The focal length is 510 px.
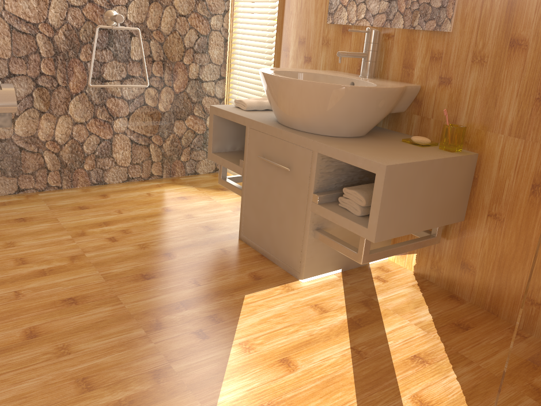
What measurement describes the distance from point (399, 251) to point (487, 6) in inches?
36.1

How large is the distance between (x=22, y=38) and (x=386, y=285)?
2.06 meters

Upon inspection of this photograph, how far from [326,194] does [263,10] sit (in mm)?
1442

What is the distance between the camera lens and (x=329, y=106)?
187 cm

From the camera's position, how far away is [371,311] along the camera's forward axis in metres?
1.87

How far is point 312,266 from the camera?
2.04 metres

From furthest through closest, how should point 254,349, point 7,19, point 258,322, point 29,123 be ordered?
point 29,123 > point 7,19 > point 258,322 > point 254,349

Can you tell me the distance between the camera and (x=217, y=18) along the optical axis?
3028mm

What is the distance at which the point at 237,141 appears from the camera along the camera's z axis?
8.43ft

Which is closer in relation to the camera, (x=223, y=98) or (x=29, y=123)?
(x=29, y=123)

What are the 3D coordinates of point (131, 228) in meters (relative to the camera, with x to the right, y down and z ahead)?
(-0.66, 0.12, 2.41)

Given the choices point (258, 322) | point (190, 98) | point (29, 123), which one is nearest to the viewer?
point (258, 322)

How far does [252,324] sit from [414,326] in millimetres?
572

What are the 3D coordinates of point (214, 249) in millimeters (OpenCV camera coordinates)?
(-248, 205, 2262)

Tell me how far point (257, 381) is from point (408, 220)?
74cm

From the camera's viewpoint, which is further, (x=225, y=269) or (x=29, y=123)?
(x=29, y=123)

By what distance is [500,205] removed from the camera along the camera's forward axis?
1.84 m

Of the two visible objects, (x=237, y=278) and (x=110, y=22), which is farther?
(x=110, y=22)

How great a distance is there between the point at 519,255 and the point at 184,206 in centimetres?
165

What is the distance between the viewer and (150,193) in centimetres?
290

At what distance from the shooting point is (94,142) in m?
2.84

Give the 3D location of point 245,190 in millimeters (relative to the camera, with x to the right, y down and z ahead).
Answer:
(-111, -56, 2292)

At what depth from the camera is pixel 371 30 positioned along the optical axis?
6.98 feet
